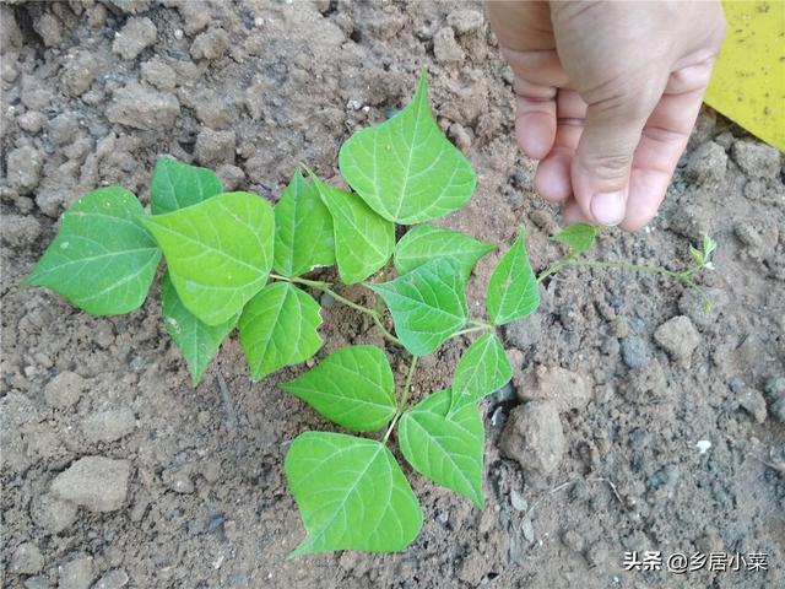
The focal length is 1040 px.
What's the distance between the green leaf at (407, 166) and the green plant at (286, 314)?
8.7 cm

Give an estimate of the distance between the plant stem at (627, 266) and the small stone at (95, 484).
29.5 cm

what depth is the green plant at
44.2 cm

